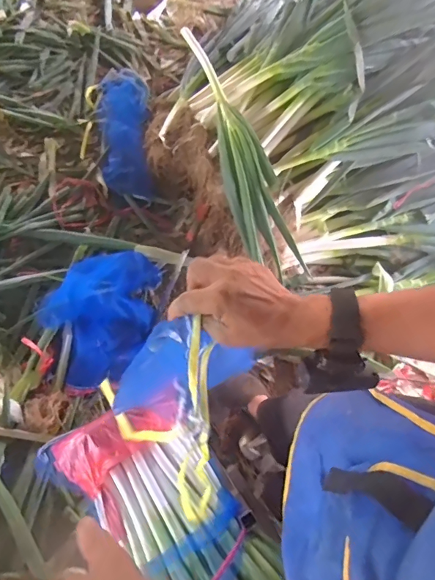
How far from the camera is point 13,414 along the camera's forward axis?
3.453 feet

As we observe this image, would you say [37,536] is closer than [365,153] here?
Yes

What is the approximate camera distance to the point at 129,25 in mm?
1533

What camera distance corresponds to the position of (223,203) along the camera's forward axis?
115.8cm

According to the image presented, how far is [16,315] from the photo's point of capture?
1205mm

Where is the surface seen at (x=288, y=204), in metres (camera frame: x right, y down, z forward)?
(0.191, -0.231, 1.130)

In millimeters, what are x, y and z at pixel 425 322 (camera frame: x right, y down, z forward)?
(171, 27, 342)

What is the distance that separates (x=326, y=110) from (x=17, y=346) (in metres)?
1.09

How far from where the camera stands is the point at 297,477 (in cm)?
64.4

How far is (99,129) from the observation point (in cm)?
140.0

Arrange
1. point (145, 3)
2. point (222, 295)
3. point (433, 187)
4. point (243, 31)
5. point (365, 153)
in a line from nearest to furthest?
point (222, 295)
point (365, 153)
point (433, 187)
point (243, 31)
point (145, 3)

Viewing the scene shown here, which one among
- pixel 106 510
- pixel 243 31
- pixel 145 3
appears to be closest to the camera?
pixel 106 510

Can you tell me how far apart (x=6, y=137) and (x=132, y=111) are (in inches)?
17.47

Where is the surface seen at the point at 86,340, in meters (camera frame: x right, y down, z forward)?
(-0.352, 0.137, 1.124)

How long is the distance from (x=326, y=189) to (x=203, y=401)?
36.34 inches

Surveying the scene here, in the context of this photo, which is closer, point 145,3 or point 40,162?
point 40,162

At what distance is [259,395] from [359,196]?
655 mm

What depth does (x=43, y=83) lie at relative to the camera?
4.656 ft

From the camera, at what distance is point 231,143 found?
110.5cm

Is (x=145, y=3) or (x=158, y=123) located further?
(x=145, y=3)

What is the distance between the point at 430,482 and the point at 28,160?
1.38 m

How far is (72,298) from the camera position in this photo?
1097 mm

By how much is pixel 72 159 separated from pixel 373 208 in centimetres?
95.3
